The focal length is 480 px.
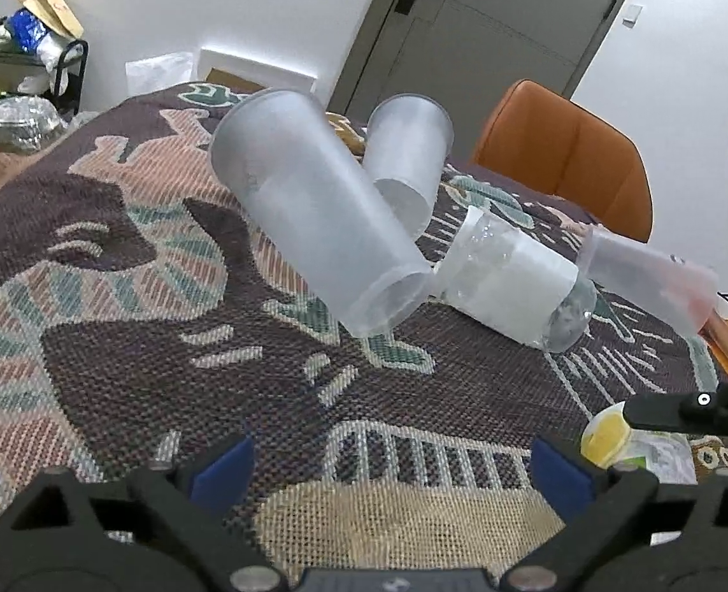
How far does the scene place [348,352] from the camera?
0.787 feet

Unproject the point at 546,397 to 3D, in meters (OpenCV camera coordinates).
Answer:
(0.113, 0.062, 0.274)

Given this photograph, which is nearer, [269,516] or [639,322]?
[269,516]

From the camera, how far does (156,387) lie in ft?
0.584

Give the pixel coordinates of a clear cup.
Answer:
[517,294]

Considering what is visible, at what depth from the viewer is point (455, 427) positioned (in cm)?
22.7

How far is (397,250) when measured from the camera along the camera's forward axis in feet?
0.767

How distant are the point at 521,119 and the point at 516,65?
1.038 meters

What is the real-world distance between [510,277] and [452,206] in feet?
0.661

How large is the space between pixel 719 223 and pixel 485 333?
1.067 metres

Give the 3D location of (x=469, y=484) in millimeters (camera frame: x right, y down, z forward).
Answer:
(47, 86, 201)

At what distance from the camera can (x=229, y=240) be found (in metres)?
0.277

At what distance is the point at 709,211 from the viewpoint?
98.8 cm

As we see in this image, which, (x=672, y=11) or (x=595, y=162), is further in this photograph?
(x=672, y=11)

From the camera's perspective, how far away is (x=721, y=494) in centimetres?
6.8

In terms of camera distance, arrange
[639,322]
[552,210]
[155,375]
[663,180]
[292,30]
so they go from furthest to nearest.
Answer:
[292,30], [663,180], [552,210], [639,322], [155,375]

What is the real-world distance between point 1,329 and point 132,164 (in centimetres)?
17.8

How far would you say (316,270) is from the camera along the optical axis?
0.795ft
